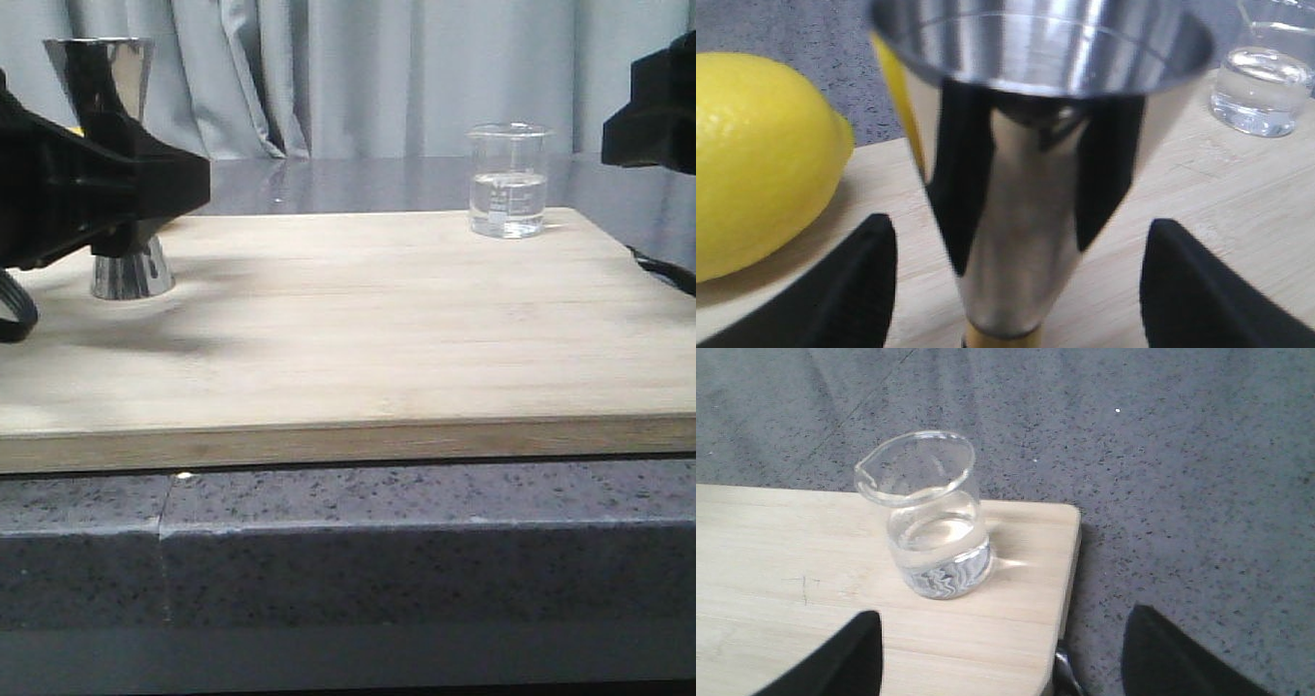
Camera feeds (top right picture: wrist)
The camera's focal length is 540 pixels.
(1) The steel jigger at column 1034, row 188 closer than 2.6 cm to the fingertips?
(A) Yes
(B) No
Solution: B
